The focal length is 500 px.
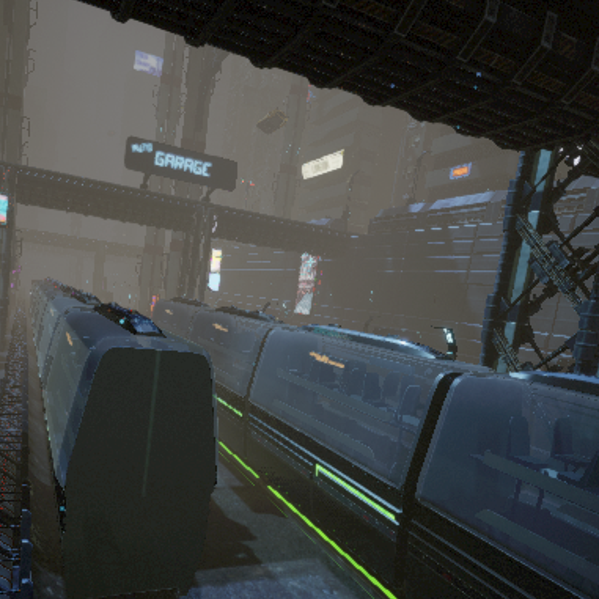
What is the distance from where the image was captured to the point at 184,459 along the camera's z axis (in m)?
8.92

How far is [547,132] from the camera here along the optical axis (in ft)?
41.0

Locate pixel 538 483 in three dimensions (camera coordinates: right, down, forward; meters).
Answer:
(3.82, 3.04, 8.40)

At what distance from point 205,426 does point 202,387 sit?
0.77 meters

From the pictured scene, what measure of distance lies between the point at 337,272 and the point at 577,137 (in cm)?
3344

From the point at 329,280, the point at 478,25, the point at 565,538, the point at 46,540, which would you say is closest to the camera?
the point at 478,25

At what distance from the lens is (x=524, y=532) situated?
8.40 m

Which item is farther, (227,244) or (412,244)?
(227,244)

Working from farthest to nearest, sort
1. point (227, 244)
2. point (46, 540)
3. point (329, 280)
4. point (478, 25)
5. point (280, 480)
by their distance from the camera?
point (227, 244), point (329, 280), point (280, 480), point (46, 540), point (478, 25)

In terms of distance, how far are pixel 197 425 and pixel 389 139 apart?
66404 millimetres

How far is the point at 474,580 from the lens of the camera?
8756mm

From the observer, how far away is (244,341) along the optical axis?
2027 centimetres

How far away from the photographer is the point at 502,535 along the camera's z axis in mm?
9394

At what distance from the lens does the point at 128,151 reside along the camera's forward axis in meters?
32.6

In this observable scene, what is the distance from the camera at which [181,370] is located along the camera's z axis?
347 inches

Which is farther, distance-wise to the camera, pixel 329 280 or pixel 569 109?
pixel 329 280

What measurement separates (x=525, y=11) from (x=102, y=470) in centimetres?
1085

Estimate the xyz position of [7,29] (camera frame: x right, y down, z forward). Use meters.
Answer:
(-22.93, -20.79, 39.61)

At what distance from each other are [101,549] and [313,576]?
6.34 m

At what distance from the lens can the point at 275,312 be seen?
164ft

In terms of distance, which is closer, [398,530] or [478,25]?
[478,25]

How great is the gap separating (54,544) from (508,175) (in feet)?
143

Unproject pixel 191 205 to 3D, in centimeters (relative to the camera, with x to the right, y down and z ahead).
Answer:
(-811, -668, 3717)
